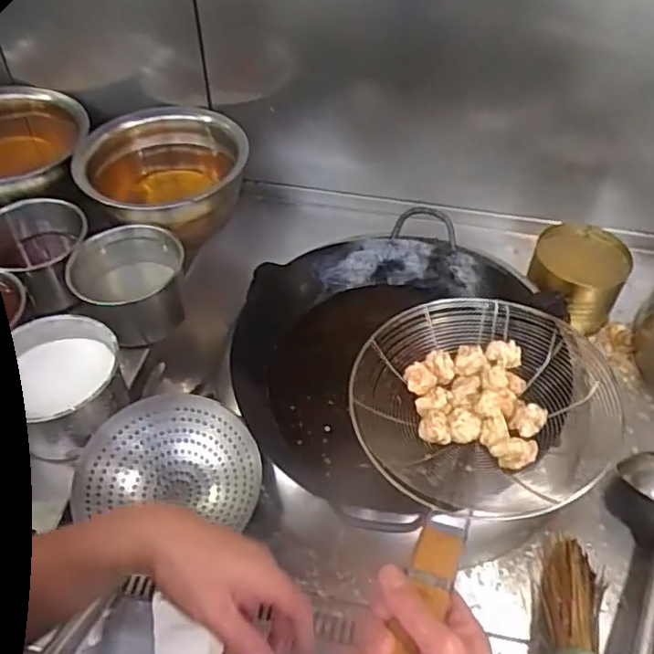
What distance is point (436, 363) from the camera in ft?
2.338

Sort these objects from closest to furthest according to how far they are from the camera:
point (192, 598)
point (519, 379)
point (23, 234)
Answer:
point (192, 598), point (519, 379), point (23, 234)

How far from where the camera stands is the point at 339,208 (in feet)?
4.499

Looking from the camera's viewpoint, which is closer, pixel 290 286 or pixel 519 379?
pixel 519 379

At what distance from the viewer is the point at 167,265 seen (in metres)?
1.099

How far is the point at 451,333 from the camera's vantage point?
74.8 centimetres

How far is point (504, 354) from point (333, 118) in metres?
0.698

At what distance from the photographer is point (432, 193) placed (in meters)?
1.286

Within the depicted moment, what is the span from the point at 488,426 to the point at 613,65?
2.485 feet

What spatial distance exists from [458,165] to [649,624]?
84.2 cm

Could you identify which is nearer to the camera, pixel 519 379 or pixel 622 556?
pixel 519 379

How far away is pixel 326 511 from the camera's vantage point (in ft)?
2.825

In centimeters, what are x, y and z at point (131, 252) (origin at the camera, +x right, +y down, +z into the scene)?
(-33.5, -12.8, 109.9)

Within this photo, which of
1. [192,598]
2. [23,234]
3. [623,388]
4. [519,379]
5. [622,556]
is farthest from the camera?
[23,234]

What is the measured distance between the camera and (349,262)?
1.013 meters

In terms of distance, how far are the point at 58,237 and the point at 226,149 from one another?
1.180 ft

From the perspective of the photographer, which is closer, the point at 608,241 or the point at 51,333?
the point at 51,333

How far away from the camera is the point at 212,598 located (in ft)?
1.525

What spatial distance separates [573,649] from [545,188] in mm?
844

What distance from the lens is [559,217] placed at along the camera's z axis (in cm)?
126.6

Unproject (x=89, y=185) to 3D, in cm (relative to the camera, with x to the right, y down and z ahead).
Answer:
(-42.8, -25.4, 115.1)

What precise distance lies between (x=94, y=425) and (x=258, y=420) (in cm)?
23.5

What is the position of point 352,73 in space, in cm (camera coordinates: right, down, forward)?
(5.3, -53.2, 134.3)
